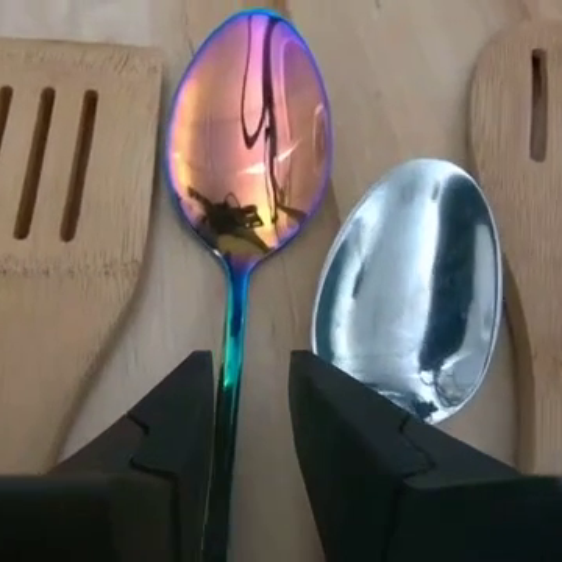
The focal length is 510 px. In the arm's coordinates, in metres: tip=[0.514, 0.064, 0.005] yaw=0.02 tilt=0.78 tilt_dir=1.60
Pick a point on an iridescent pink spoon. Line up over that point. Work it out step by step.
Iridescent pink spoon: at (248, 155)
Spot straight below the gripper: (256, 380)
Gap right in the picture: about -0.001 m
Gap up in the picture: about 0.050 m
Picture right, in the arm's axes = (cos(yaw), sin(yaw)) = (cos(0.02), sin(0.02)) = (1.000, 0.020)
Picture up, in the arm's axes = (-sin(yaw), cos(yaw)) = (-0.020, 1.000)
Move = gap right * picture right + gap up * picture up = -0.001 * (1.000, 0.020) + 0.050 * (-0.020, 1.000) = (-0.002, 0.050) m
New position = tip + move = (0.514, 0.064) + (-0.002, 0.050) = (0.512, 0.114) m
Length of the move = sqrt((-0.002)^2 + 0.050^2) = 0.050 m
Lined up to begin with (within 0.02 m)? 0.050 >= 0.02, so no
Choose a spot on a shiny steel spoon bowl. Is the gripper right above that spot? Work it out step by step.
Shiny steel spoon bowl: at (408, 295)
Spot straight below the gripper: (256, 380)
Gap right in the picture: about 0.031 m
Gap up in the picture: about 0.013 m
Picture right, in the arm's axes = (cos(yaw), sin(yaw)) = (cos(0.02), sin(0.02)) = (1.000, 0.020)
Picture up, in the arm's axes = (-sin(yaw), cos(yaw)) = (-0.020, 1.000)
Move = gap right * picture right + gap up * picture up = 0.031 * (1.000, 0.020) + 0.013 * (-0.020, 1.000) = (0.031, 0.014) m
New position = tip + move = (0.514, 0.064) + (0.031, 0.014) = (0.545, 0.078) m
Length of the move = sqrt(0.031^2 + 0.014^2) = 0.034 m
Lined up (within 0.02 m)? 0.034 >= 0.02, so no
